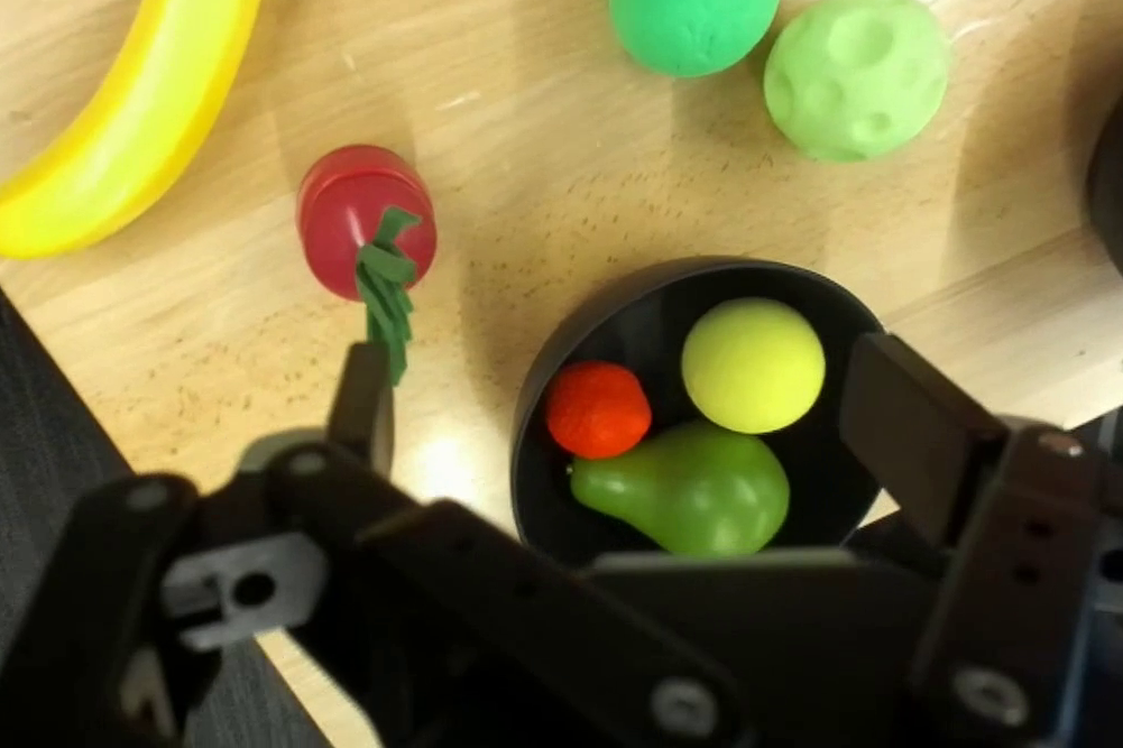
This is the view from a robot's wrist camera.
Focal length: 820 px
camera range to the red toy @ [600, 415] - 34 cm.
the yellow ball @ [754, 365] distance to camera - 34 cm.
camera range to the green toy @ [695, 486] - 35 cm.
the yellow ball @ [754, 365] measured width - 6 cm.
the red toy @ [600, 415] est. width - 4 cm.
